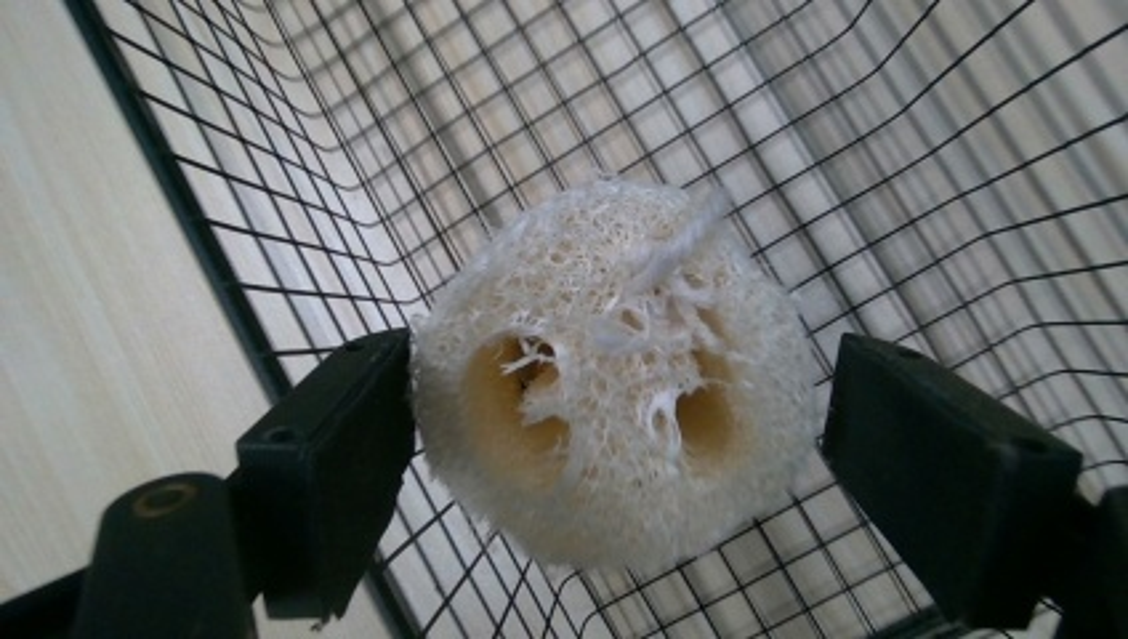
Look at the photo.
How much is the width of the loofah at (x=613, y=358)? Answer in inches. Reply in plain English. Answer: Side to side, the width of the loofah at (x=613, y=358) is about 2.1 in.
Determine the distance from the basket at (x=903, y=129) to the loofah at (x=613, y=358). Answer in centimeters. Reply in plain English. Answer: A straight line from the basket at (x=903, y=129) to the loofah at (x=613, y=358) would be 12.6 cm long.
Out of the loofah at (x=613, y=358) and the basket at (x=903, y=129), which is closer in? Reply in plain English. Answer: For the loofah at (x=613, y=358) versus the basket at (x=903, y=129), closer to the camera is the loofah.
